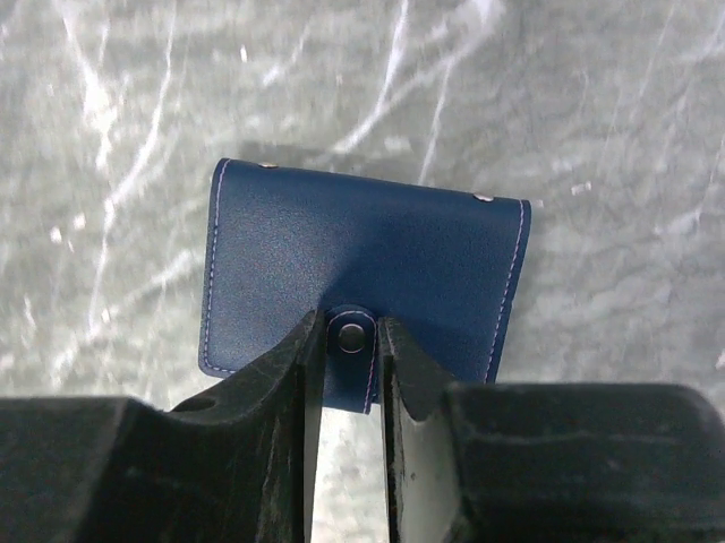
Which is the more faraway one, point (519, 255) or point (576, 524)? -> point (519, 255)
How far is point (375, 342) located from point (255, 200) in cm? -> 6.1
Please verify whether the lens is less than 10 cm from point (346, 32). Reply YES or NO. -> NO.
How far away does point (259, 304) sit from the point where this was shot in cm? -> 15.2
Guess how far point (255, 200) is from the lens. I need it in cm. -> 14.6
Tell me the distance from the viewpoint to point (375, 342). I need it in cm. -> 14.7
